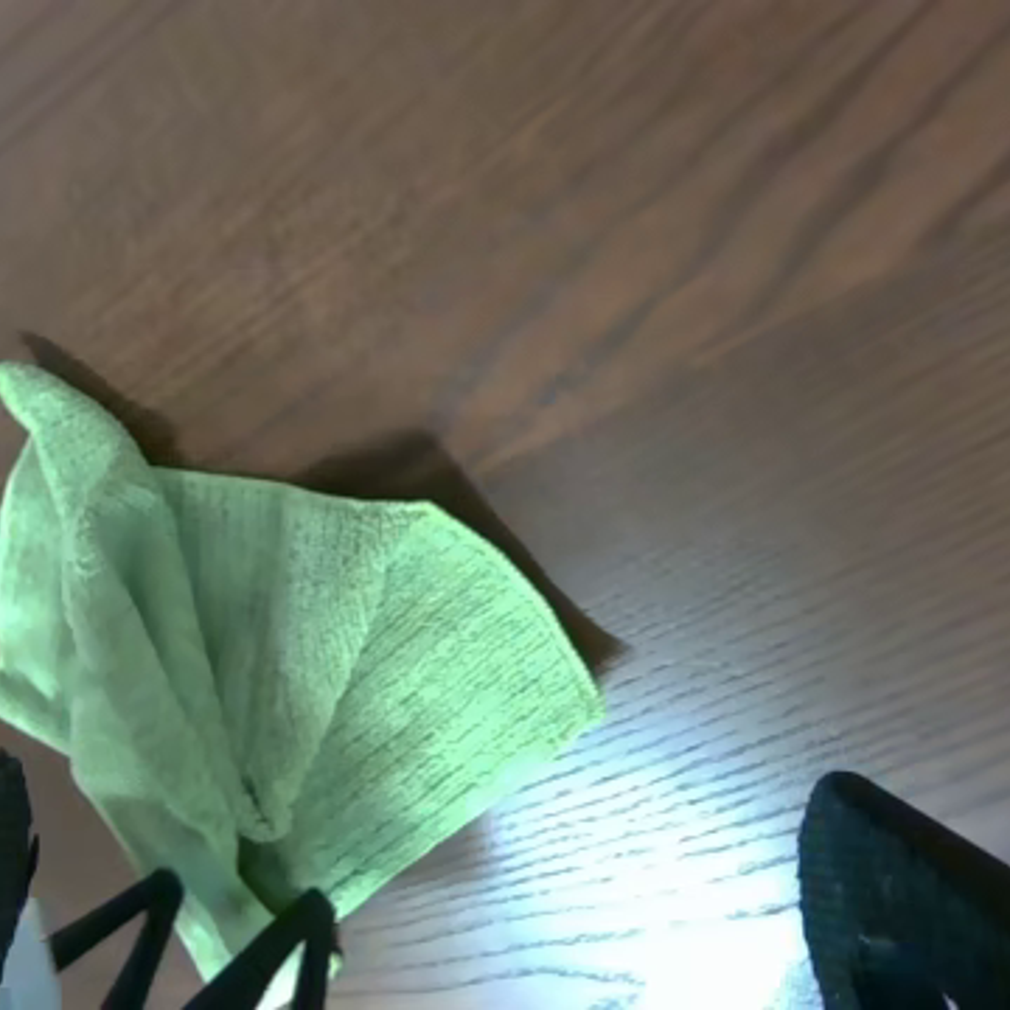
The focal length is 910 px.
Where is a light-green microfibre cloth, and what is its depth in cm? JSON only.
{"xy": [293, 669], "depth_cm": 30.9}
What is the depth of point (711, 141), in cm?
25.0
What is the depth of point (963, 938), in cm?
6.9
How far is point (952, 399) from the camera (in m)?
0.238
